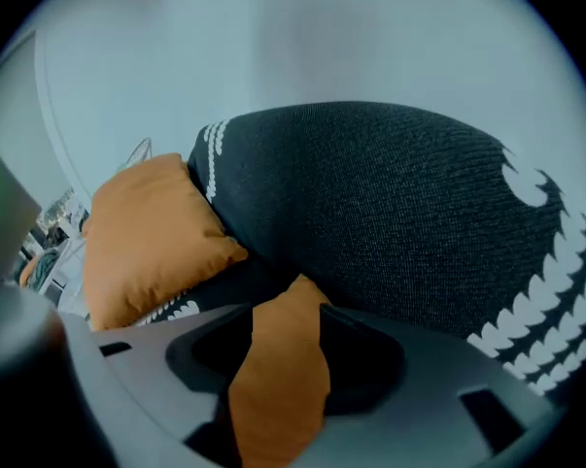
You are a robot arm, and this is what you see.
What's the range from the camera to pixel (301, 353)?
11.2 cm.
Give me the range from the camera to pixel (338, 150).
12.9 cm.
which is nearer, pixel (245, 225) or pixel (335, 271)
Pixel (335, 271).
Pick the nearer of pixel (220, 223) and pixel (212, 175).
Pixel (220, 223).
